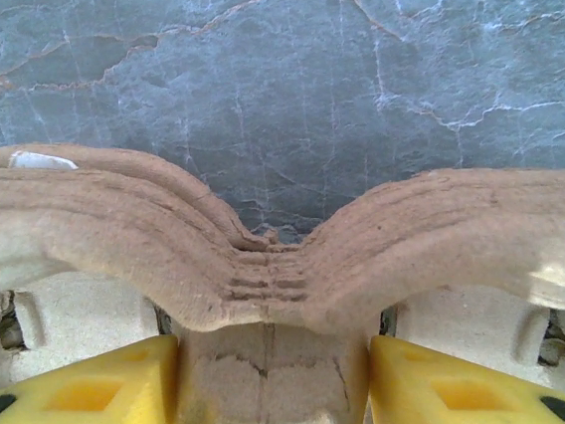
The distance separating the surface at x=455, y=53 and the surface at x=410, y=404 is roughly 10.9 cm.
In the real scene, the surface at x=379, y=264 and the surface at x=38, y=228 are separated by 5.8 cm, point to point.
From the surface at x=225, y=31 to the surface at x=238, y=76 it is 1.6 cm.
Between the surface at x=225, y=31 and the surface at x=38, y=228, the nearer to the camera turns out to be the surface at x=38, y=228.
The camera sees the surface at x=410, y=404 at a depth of 6.7 cm.
